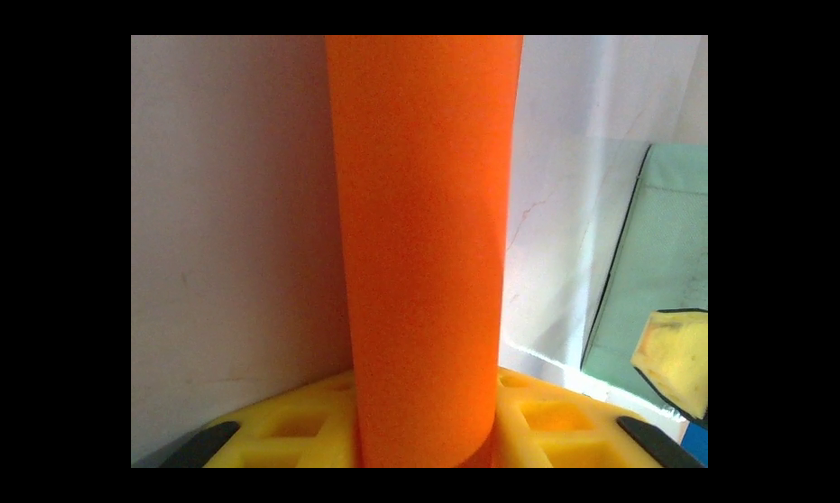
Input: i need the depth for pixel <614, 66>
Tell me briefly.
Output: Maybe 0.189 m.
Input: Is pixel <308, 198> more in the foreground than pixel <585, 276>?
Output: yes
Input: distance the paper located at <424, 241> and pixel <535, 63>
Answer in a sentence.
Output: I get 0.106 m.
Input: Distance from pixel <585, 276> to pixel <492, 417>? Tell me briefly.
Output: Approximately 0.233 m.
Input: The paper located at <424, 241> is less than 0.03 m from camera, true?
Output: no
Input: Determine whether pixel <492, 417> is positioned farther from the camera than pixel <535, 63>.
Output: no
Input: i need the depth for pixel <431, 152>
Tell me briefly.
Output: Close to 0.044 m.
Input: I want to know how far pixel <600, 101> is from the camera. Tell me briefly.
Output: Maybe 0.187 m.
